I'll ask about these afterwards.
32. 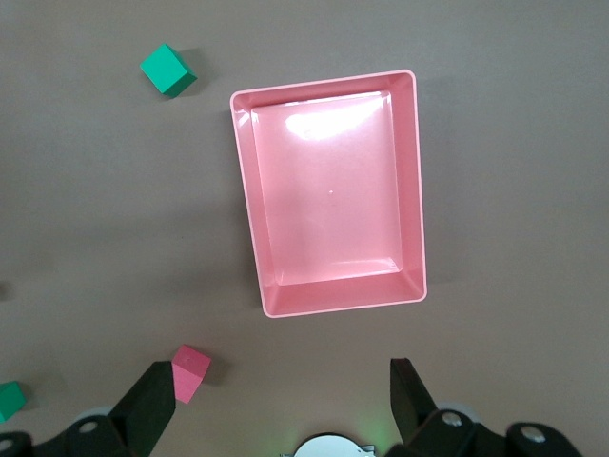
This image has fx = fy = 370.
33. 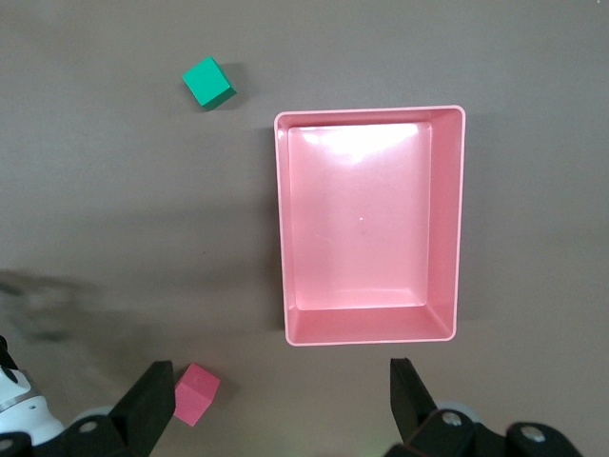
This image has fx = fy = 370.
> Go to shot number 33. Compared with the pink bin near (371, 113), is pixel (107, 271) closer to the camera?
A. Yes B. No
B.
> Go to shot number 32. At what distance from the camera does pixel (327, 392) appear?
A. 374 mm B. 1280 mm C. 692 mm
C.
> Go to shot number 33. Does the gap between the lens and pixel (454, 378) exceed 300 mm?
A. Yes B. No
A.
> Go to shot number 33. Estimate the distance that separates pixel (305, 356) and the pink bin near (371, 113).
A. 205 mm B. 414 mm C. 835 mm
B.
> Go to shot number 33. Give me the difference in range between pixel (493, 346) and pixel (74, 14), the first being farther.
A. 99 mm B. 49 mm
A.
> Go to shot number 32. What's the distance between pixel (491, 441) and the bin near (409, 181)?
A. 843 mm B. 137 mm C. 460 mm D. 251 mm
C.
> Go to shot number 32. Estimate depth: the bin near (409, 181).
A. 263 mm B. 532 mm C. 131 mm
B.
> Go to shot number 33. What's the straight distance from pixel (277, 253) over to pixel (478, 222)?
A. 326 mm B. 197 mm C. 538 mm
A.
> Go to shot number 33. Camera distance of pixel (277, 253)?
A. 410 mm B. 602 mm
B.
